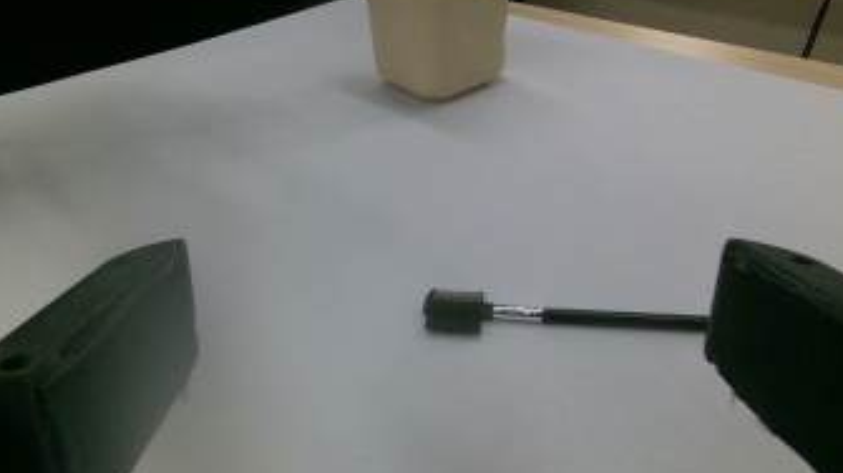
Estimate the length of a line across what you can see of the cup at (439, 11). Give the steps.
True span ≈ 9.5 cm
Edge pixels: (371, 11), (504, 11)
Apparent span = 504 - 371 = 133 px
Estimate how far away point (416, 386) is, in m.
0.20
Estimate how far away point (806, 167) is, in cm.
29.3
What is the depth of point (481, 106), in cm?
39.2
